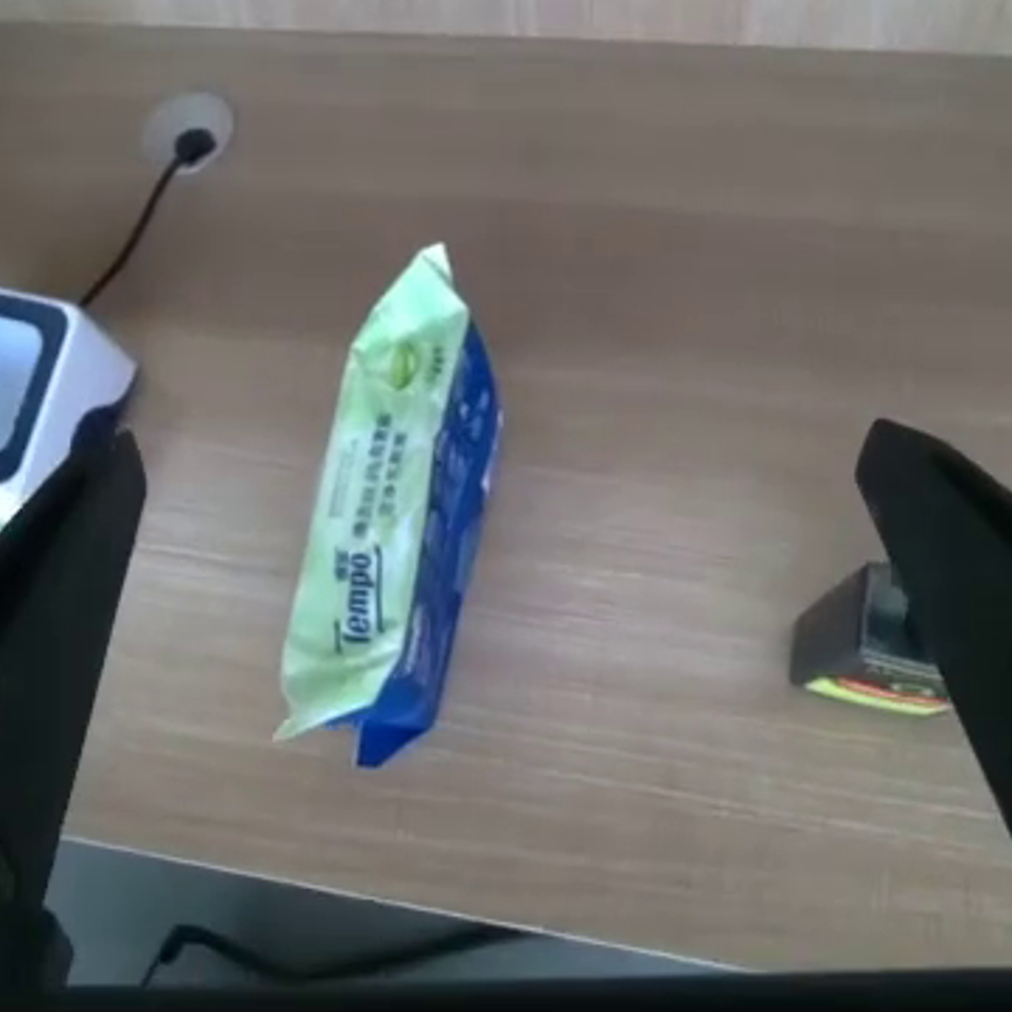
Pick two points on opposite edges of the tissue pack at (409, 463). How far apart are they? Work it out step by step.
Actual size ~ 18.5 cm
Edges: (351, 726), (452, 273)
Size in the image = sqrt((452 - 351)**2 + (726 - 273)**2) = 464 px
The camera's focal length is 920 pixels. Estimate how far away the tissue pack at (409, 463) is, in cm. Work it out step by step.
Distance = focal length * actual size / size in the image = 920 * 18.5 / 464 = 36.7 cm
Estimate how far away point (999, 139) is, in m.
0.49
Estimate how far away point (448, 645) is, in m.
0.42
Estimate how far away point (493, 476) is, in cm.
46.1
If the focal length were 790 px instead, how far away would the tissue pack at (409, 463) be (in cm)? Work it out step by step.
Distance = focal length * actual size / size in the image = 790 * 18.5 / 464 = 31.5 cm
